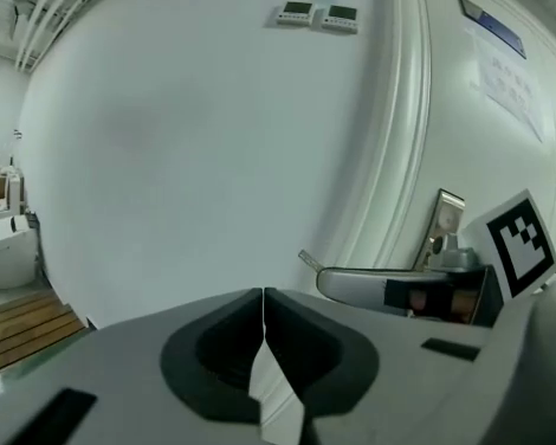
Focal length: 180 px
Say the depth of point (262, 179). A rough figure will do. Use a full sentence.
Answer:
The distance from the camera to point (262, 179) is 35 cm.
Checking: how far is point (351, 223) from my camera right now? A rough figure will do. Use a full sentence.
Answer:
From the lens, point (351, 223) is about 31 cm away.
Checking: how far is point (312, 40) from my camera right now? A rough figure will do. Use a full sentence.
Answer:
The distance from the camera to point (312, 40) is 28 cm.
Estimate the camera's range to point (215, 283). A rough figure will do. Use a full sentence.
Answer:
Along the camera's viewing axis, point (215, 283) is 41 cm out.
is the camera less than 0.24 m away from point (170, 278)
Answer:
no
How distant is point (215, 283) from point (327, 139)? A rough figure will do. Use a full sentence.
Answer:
The distance of point (327, 139) from point (215, 283) is about 40 cm.
